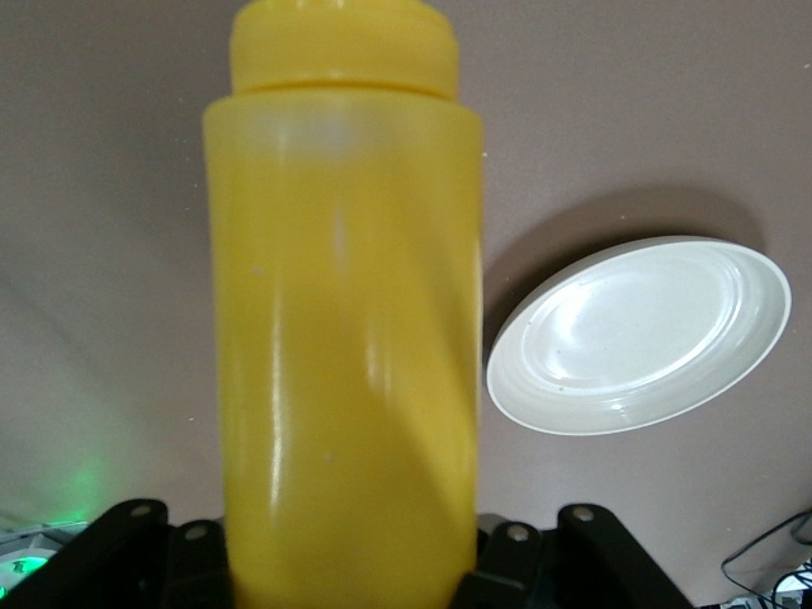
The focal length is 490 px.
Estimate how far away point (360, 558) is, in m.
0.078
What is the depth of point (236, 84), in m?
0.076
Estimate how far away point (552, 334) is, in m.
0.339
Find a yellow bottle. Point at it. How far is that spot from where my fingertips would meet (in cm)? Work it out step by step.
Where the fingertips would meet: at (376, 485), depth ~ 16.4 cm
Yellow bottle: at (343, 317), depth ~ 6.9 cm
Forward = object depth - fingertip depth = 6.9 - 16.4 = -9.5 cm
Right of the fingertips ~ 0.2 cm
Down from the fingertips ~ -5.8 cm
Total distance = sqrt(forward**2 + right**2 + down**2) = sqrt((-9.5)**2 + 0.2**2 + (-5.8)**2) = 11.1 cm
